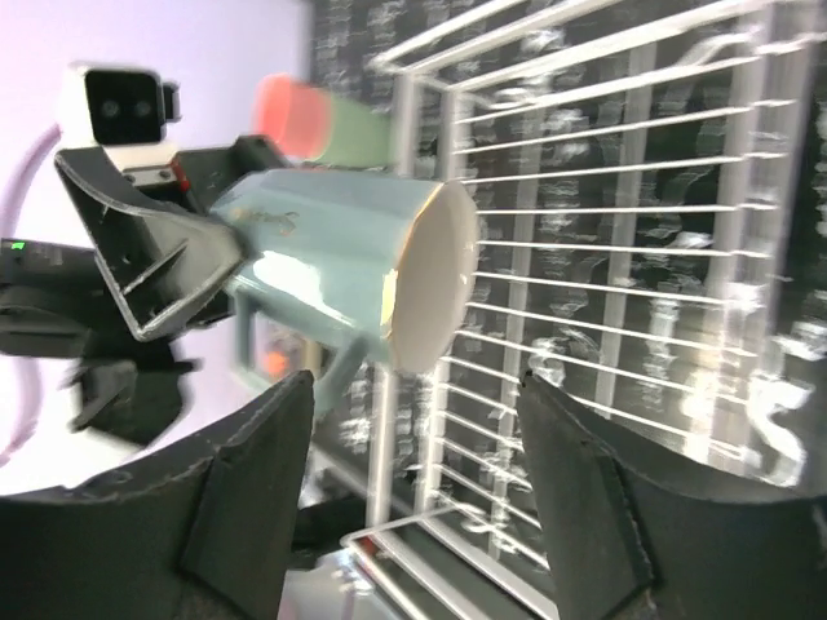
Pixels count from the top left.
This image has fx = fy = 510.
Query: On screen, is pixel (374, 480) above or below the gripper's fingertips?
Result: In the camera image, pixel (374, 480) is below the gripper's fingertips.
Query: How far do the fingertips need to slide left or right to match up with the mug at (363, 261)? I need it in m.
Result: Estimate: 0.019 m left.
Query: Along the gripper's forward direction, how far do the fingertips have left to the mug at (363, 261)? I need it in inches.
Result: Approximately 2.3 in.
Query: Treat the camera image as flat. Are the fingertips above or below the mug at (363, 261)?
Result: In the camera image, the fingertips are below the mug at (363, 261).
